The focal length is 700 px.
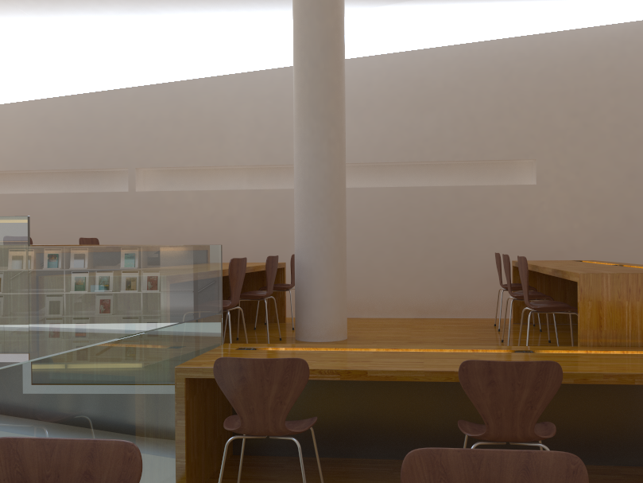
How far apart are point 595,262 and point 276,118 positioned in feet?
11.9

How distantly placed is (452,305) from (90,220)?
4.09 metres

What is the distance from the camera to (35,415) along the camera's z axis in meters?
2.32

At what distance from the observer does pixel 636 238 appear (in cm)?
702

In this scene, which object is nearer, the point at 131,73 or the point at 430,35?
the point at 430,35

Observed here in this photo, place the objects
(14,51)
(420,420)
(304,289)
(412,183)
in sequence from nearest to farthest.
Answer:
(420,420)
(304,289)
(412,183)
(14,51)

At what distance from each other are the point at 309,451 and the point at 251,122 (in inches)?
182

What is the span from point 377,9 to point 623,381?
5.50m

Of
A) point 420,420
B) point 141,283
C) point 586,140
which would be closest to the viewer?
point 420,420

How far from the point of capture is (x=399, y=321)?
7099mm

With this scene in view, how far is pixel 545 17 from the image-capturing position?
7296 millimetres

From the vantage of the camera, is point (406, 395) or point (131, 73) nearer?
point (406, 395)

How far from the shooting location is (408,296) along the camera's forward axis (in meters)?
7.39

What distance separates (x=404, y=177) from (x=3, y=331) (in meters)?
4.65

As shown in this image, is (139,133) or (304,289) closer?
(304,289)

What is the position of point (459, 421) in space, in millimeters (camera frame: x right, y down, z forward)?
(574, 746, 2896)

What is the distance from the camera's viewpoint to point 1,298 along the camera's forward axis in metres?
4.01

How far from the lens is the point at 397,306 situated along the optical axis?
7405 millimetres

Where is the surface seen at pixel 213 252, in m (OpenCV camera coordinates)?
(-0.59, 0.06, 3.91)

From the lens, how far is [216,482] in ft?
11.2

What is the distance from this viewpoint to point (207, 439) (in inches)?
135

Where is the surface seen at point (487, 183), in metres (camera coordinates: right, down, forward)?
(1.78, -0.62, 7.48)

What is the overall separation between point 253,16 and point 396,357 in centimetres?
535
